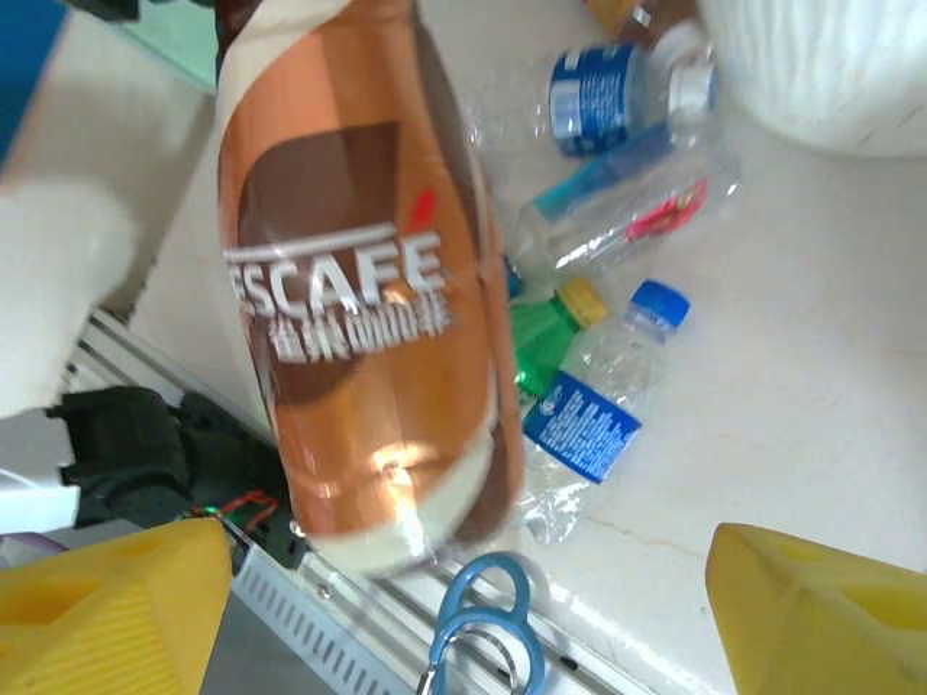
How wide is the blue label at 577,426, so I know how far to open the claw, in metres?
roughly 0.05 metres
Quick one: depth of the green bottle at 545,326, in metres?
roughly 0.33 metres
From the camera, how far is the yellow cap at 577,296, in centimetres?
roughly 33 centimetres
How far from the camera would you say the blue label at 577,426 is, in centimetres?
roughly 30 centimetres
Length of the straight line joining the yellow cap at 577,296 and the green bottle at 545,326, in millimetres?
roughly 25 millimetres
